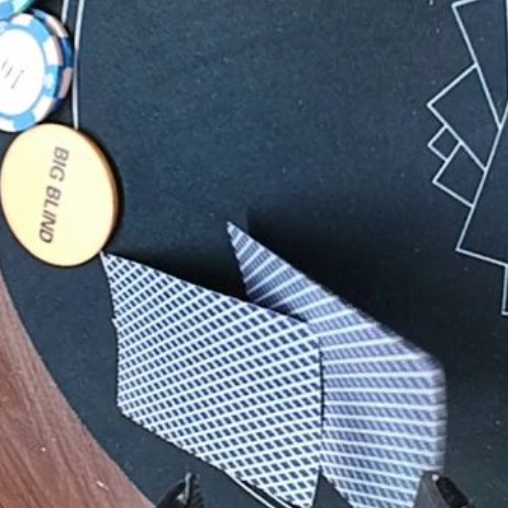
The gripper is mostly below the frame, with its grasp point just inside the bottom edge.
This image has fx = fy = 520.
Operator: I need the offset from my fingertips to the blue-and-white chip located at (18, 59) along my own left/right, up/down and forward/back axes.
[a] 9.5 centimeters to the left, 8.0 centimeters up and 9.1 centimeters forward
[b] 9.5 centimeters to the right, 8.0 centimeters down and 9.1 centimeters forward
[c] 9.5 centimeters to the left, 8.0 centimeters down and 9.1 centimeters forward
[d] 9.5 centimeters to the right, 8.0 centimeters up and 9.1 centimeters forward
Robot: [a]
